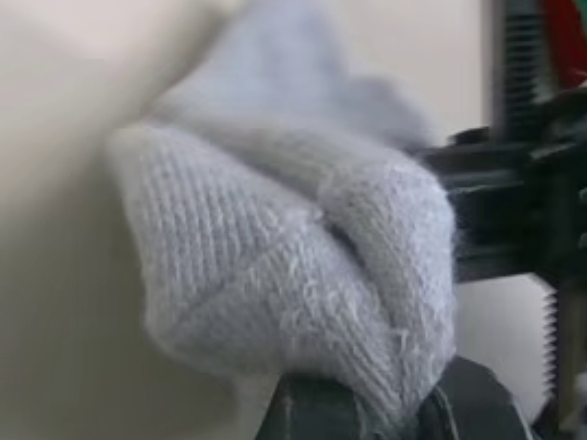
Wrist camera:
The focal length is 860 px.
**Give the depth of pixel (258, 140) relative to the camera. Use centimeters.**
10.0 cm

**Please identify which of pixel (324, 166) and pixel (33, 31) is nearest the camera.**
Pixel (324, 166)

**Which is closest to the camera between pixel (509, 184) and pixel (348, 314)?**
Pixel (348, 314)

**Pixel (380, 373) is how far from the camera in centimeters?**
7.6 cm

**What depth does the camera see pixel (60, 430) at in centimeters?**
12.0 cm

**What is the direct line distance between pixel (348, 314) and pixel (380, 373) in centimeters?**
0.6 cm

